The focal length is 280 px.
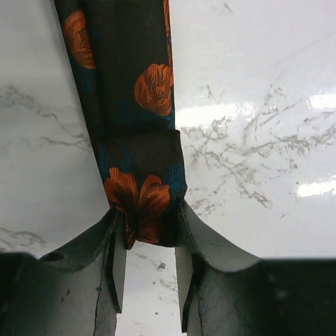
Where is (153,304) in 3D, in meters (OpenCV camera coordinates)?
(-0.010, 0.098, 0.195)

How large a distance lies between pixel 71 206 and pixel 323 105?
0.496 feet

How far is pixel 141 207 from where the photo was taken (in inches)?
4.60

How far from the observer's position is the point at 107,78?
119 millimetres

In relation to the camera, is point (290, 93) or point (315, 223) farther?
point (315, 223)

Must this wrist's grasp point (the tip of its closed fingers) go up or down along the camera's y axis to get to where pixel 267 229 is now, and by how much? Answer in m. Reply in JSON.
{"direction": "down", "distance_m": 0.022}

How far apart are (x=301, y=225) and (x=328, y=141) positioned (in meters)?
0.061

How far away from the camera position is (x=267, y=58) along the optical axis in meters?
0.140

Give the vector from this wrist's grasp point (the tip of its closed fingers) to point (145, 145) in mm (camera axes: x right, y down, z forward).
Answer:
(-1, -29, -29)

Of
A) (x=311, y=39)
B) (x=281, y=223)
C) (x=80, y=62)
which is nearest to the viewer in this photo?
(x=80, y=62)

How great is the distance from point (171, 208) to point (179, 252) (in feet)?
0.065

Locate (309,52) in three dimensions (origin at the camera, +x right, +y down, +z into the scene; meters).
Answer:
(0.072, -0.059, 0.143)

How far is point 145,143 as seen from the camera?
4.72 inches

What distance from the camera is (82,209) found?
15.3 centimetres

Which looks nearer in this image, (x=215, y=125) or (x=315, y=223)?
(x=215, y=125)

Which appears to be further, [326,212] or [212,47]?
[326,212]

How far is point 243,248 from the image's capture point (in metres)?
0.190

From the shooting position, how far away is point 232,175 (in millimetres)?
164

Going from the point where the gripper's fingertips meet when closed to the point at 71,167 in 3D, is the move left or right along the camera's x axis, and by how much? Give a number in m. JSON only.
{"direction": "left", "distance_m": 0.041}

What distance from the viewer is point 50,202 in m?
0.147

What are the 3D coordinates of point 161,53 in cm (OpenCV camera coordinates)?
(-0.3, -4.9, 11.9)

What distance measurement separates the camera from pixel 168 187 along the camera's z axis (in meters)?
0.116

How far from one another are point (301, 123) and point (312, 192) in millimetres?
50

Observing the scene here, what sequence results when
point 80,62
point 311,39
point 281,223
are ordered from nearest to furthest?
point 80,62
point 311,39
point 281,223

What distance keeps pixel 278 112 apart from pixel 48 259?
0.442ft

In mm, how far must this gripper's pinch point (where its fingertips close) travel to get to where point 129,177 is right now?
37

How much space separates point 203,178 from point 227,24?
0.260 feet
